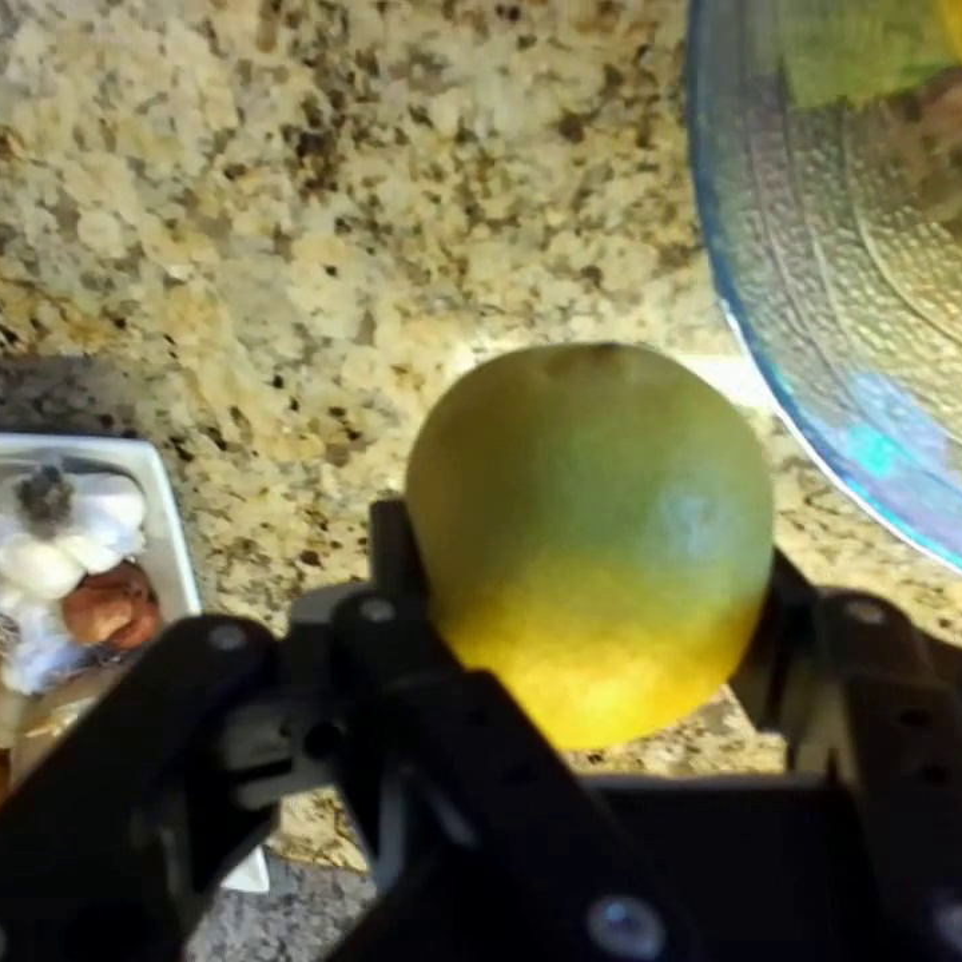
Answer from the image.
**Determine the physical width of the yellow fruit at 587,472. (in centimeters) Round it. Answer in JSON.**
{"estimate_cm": 5}

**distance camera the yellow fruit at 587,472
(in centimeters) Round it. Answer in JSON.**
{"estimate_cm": 13}

